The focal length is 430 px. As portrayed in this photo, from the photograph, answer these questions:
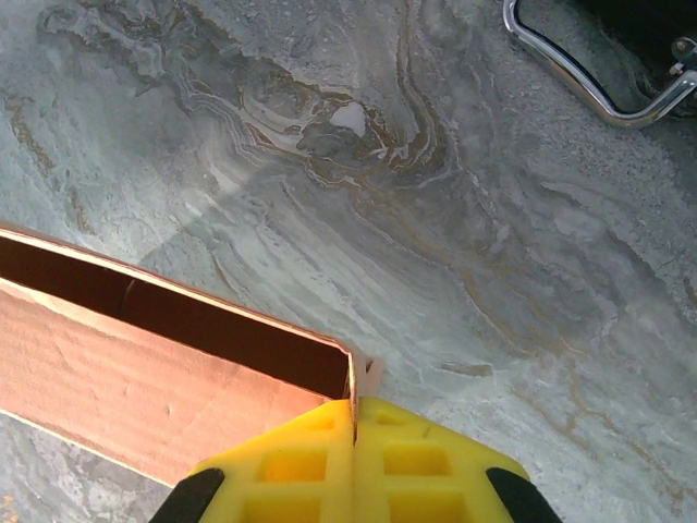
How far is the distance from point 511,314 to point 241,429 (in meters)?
0.14

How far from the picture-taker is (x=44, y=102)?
0.27 m

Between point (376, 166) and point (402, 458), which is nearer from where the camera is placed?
point (402, 458)

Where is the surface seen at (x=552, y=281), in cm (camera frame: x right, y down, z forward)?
(10.1, 1.0, 21.1)

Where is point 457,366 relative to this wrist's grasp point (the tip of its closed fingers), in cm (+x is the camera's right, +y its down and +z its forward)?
(5.2, 1.6, 11.6)

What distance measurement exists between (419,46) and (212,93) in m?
0.12

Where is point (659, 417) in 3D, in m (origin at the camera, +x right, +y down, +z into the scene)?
(0.143, 0.072, 0.194)

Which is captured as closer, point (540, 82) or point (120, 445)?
point (120, 445)

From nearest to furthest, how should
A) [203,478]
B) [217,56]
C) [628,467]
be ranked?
[203,478], [628,467], [217,56]

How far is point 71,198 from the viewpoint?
0.828 ft

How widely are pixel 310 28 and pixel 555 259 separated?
193mm

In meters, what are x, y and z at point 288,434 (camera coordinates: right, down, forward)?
(-0.011, 0.031, 0.076)

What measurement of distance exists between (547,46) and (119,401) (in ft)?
0.83

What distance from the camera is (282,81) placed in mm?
250

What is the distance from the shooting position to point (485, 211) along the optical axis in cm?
22.1

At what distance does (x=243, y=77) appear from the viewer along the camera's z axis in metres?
0.25

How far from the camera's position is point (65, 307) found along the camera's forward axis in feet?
0.41

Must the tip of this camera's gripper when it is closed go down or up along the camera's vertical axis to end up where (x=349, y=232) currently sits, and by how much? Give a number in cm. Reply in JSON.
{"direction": "up", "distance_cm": 5.1}

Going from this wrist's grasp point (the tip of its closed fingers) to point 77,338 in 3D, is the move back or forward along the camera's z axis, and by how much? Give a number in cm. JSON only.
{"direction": "forward", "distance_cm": 3.1}

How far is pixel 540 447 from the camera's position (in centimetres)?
19.8

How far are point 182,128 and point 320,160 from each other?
88mm

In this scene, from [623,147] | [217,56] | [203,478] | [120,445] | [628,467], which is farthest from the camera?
[217,56]

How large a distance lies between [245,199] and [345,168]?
59 mm

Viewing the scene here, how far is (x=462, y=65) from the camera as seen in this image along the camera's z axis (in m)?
0.24

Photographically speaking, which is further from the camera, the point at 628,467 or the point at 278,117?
the point at 278,117

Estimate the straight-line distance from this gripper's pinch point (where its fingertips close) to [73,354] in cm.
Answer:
9.0

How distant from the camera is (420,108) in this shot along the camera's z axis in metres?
0.24
